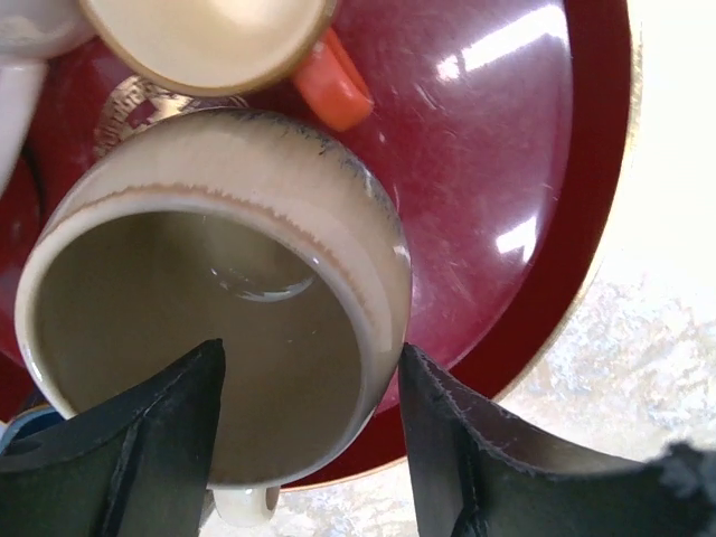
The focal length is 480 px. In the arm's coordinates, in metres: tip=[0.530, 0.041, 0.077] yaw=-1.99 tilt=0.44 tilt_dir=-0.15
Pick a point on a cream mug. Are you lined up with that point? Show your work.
Cream mug: pixel (222, 235)
Spot straight below the gripper: (320, 317)
Gap right in the image ≈ -0.041 m
Gap up in the image ≈ 0.021 m
Image right, in the arm's axes = (cos(yaw), sin(yaw)) = (cos(-1.99), sin(-1.99)) = (-0.407, -0.913)
Image up, in the arm's axes = (-sin(yaw), cos(yaw)) = (0.913, -0.407)
Move = gap right × image right + gap up × image up = -0.041 × (-0.407, -0.913) + 0.021 × (0.913, -0.407) = (0.036, 0.029) m
New position = tip + move = (0.530, 0.041) + (0.036, 0.029) = (0.566, 0.070) m
Length of the move = √(0.036² + 0.029²) = 0.046 m
Lined up (within 0.02 m)? 0.046 ≥ 0.02, so no
